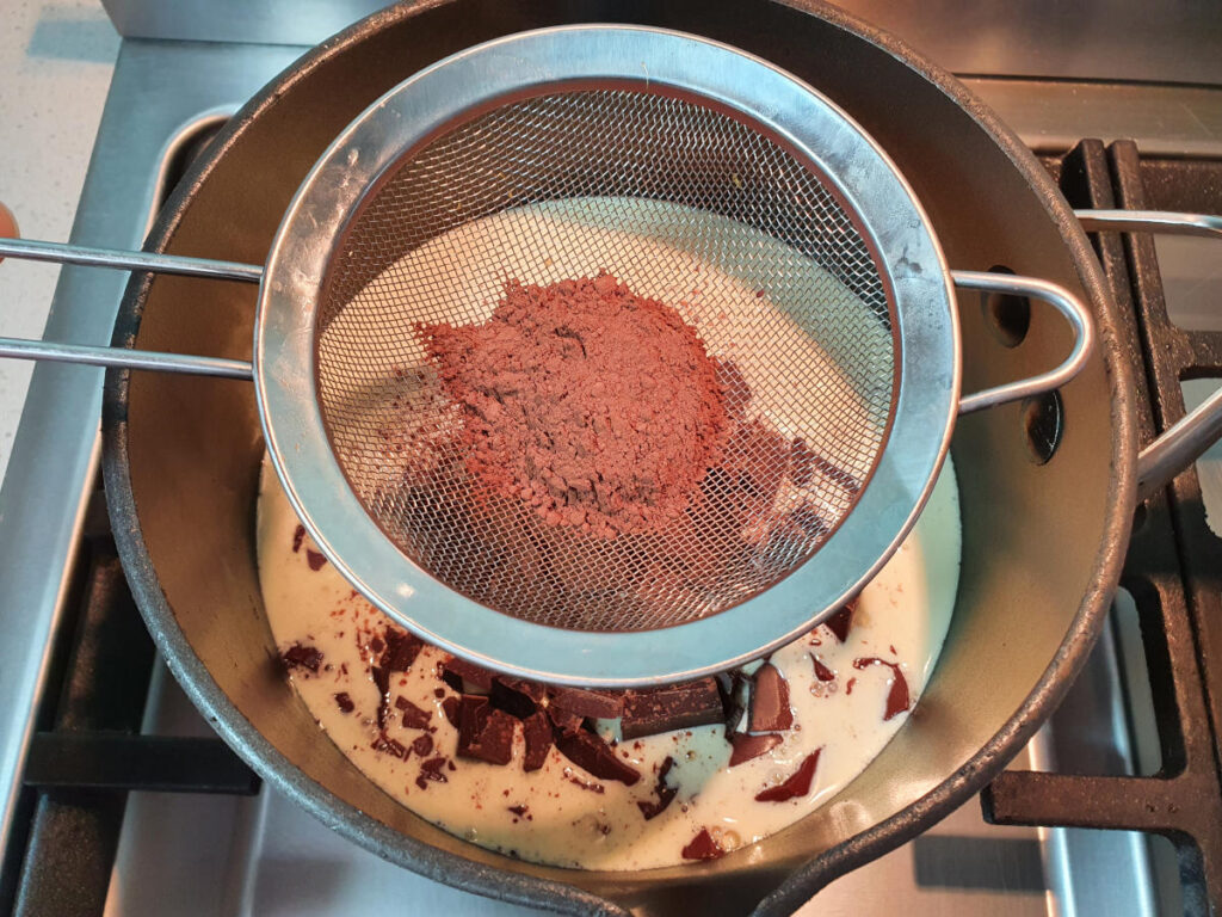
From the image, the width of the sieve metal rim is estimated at 13.6cm.
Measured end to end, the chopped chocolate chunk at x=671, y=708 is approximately 2.2cm.
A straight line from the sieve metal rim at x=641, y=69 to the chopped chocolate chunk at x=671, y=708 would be 13.9cm long.
